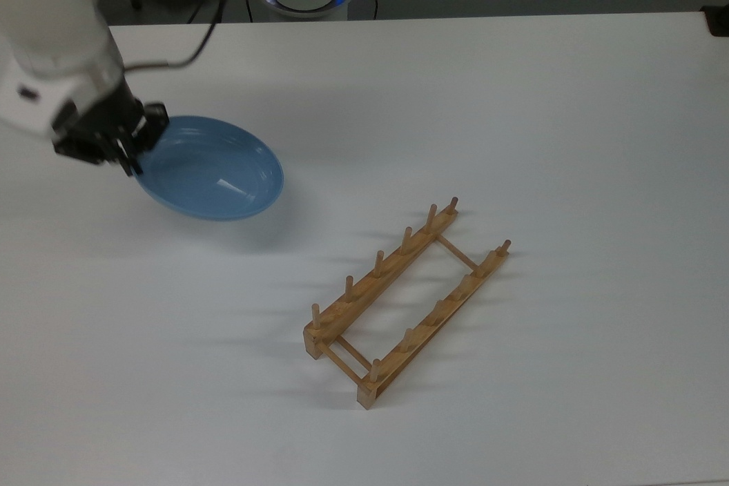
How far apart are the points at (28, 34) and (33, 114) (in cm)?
7.6
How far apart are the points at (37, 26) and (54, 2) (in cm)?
2.5
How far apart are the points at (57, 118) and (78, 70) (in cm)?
4.7
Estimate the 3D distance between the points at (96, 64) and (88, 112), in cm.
6.5
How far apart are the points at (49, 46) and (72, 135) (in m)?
0.163
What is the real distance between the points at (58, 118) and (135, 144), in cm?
17.1
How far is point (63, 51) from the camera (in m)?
0.527
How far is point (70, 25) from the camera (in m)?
0.509
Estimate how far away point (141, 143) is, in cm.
72.3
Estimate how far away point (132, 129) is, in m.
0.691
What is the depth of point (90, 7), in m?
0.526
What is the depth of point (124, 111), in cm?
63.7
